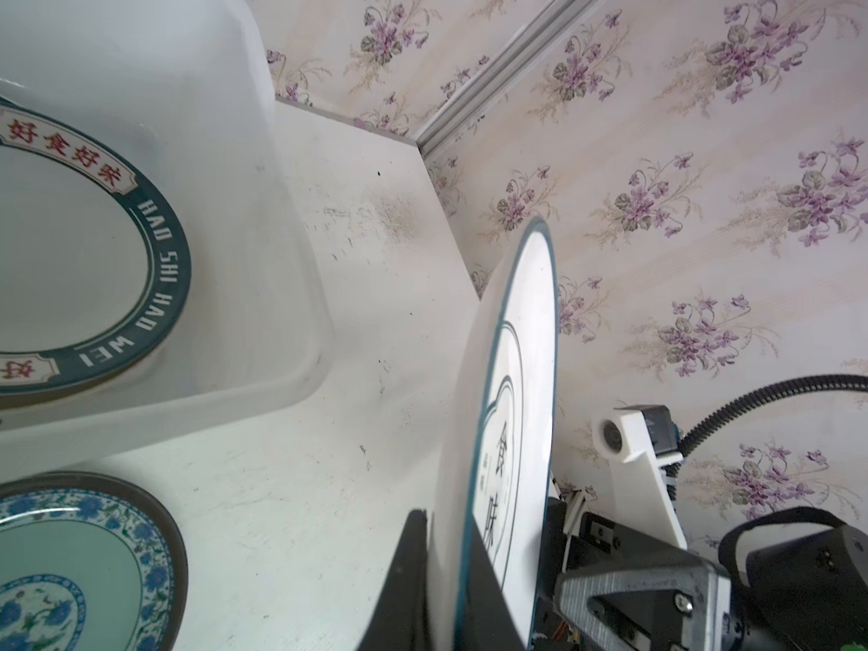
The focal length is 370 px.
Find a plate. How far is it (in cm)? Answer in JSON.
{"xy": [59, 263], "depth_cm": 25.3}
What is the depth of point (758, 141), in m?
0.506
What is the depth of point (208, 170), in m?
0.307
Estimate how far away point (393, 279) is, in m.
0.531
